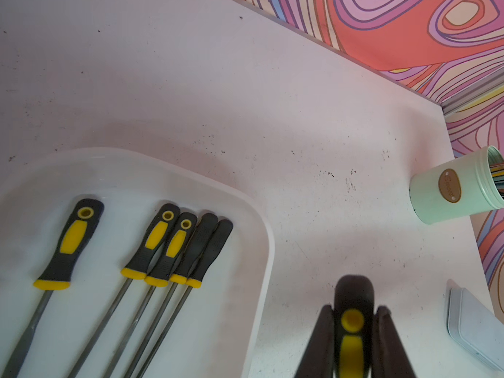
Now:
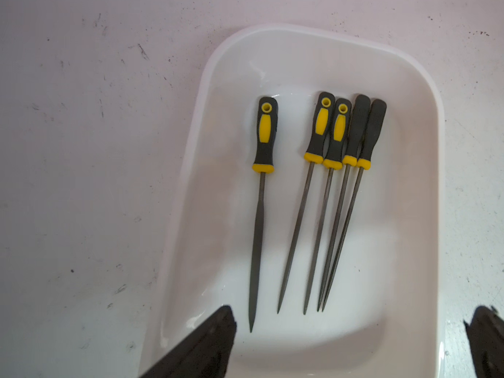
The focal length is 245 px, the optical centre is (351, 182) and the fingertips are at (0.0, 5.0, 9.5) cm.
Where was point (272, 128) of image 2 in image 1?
[85, 237]
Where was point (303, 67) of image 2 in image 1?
[148, 182]
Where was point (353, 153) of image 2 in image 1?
[184, 271]
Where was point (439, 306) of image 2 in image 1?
out of view
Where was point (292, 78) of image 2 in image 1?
[134, 185]
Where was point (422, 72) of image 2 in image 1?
[262, 218]
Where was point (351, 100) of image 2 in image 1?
[198, 215]
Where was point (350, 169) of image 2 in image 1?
[176, 288]
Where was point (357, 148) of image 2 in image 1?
[190, 266]
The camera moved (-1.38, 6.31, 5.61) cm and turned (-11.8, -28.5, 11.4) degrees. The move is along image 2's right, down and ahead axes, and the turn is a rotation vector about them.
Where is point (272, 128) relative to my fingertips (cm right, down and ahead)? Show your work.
Match in image 1: (85, 237)
Lens distortion: small, but non-square pixels can throw off triangulation
Depth by eye ≈ 20.9 cm
Right of the camera ≈ -6.7 cm
Down from the camera ≈ -4.3 cm
From the fingertips = (right, down, depth) − fingertips = (-6.7, -4.3, 20.9) − (0.0, 5.0, 9.5) = (-6.7, -9.3, 11.4) cm
Would closing now pinch that exact spot? no
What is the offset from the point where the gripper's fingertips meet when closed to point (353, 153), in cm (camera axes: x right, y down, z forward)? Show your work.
Match in image 1: (184, 271)
Lens distortion: small, but non-square pixels can throw off triangulation
Depth by eye ≈ 21.2 cm
Right of the camera = (x − centre x) × depth / focal length = (353 − 351) × 21.2 / 245 = 0.2 cm
Down from the camera = (y − centre y) × depth / focal length = (153 − 182) × 21.2 / 245 = -2.5 cm
From the fingertips = (right, down, depth) − fingertips = (0.2, -2.5, 21.2) − (0.0, 5.0, 9.5) = (0.2, -7.5, 11.7) cm
Would closing now pinch that exact spot? no
